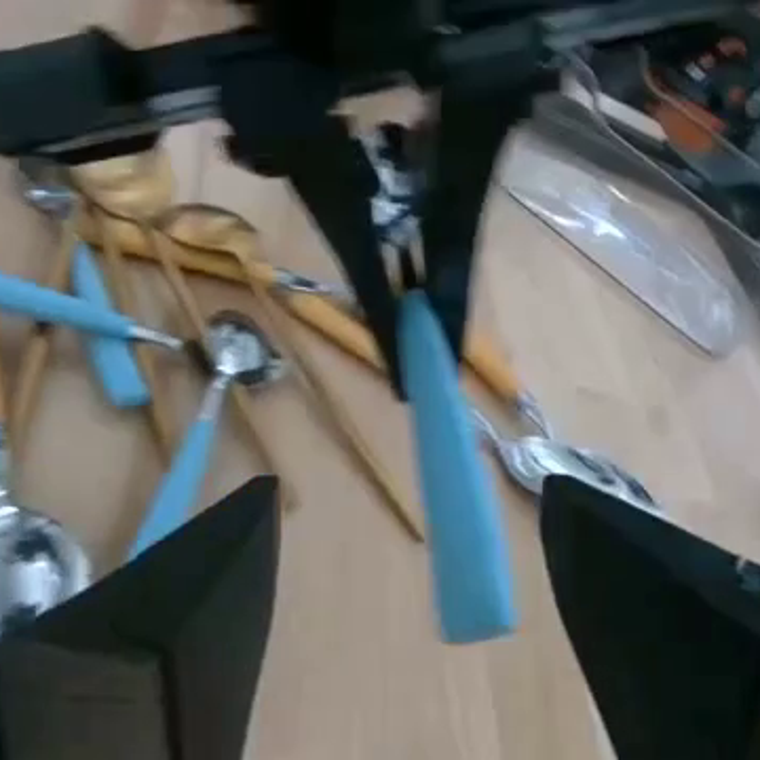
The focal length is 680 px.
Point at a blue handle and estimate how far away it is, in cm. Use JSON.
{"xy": [469, 549], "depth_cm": 13.3}
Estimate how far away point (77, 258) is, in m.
0.291
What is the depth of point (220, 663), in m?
0.073
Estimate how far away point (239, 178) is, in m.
0.392
